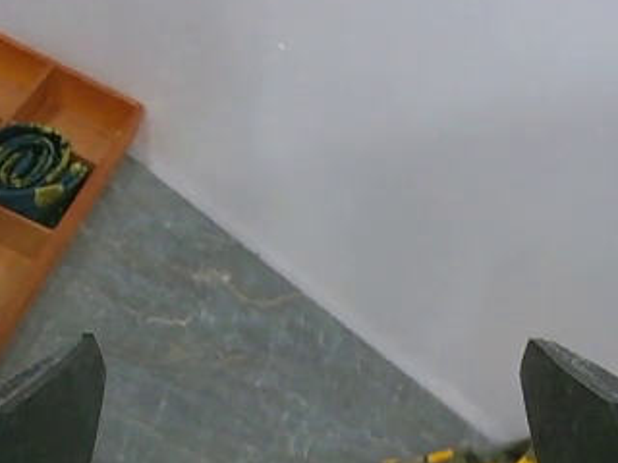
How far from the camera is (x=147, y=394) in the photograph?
1.957 ft

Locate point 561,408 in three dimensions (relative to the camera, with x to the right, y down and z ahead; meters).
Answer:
(0.042, 0.029, 0.123)

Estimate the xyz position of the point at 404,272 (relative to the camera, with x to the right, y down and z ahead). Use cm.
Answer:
(8.4, 3.7, 66.2)

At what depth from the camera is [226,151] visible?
2.252 feet

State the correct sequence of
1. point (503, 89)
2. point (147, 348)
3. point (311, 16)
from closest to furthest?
point (503, 89), point (311, 16), point (147, 348)

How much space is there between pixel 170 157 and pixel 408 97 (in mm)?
261

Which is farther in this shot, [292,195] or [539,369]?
[292,195]

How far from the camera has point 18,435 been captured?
4.17 inches

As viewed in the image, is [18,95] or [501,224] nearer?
[501,224]

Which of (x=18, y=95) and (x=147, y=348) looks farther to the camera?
(x=18, y=95)

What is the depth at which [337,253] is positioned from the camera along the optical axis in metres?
0.688

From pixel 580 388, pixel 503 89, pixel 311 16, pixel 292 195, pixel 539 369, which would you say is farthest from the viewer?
pixel 292 195

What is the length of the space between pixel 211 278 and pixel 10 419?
1.918ft

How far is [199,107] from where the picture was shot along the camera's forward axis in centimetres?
67.4

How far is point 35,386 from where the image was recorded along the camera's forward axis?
11.5 cm

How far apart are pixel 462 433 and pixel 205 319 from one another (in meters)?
0.261

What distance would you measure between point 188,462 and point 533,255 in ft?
1.025

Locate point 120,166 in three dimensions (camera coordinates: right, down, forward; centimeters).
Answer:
(-17.8, -6.1, 71.9)

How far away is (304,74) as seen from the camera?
60.1cm

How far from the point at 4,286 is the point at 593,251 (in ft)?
1.492

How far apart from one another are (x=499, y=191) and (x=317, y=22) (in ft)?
0.614

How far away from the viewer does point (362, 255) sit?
0.675 metres

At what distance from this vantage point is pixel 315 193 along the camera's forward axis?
662mm
